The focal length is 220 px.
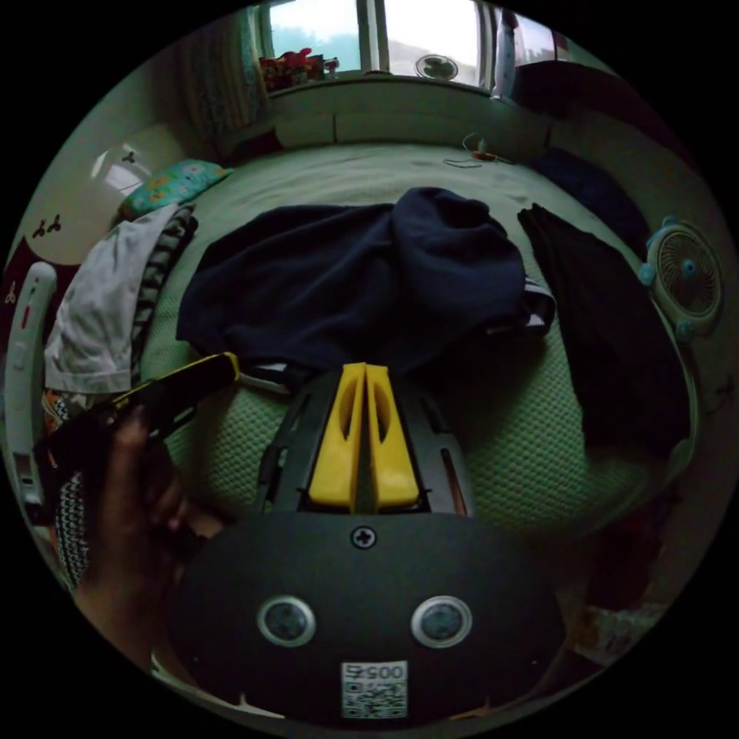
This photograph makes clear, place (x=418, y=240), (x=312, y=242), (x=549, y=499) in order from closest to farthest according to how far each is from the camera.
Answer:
1. (x=549, y=499)
2. (x=418, y=240)
3. (x=312, y=242)

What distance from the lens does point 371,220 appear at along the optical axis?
0.275 meters

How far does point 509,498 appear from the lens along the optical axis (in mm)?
137

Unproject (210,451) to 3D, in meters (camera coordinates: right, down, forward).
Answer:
(-0.158, 0.075, 0.170)

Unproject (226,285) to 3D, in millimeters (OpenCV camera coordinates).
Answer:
(-182, -112, 223)

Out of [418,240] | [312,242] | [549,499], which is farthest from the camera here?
[312,242]

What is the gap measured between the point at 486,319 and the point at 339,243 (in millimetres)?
222

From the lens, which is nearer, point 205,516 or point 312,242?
point 205,516

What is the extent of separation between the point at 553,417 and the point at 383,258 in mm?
239

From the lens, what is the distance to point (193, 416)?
0.598ft

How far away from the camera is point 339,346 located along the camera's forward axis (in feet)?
0.643

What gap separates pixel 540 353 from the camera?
0.608 ft

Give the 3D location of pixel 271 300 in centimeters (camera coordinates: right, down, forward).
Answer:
(-11.4, -8.5, 22.3)

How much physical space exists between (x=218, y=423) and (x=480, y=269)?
0.290 metres

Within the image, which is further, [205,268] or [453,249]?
[205,268]

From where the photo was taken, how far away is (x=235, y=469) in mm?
163

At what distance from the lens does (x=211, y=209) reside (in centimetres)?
45.4

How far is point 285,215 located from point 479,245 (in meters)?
0.287

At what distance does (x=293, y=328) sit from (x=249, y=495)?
0.165 meters

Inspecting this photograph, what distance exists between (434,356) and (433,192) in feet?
0.932

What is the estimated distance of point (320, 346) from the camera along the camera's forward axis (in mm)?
195

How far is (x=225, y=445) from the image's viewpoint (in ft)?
0.561

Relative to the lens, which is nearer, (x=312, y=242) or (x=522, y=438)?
(x=522, y=438)
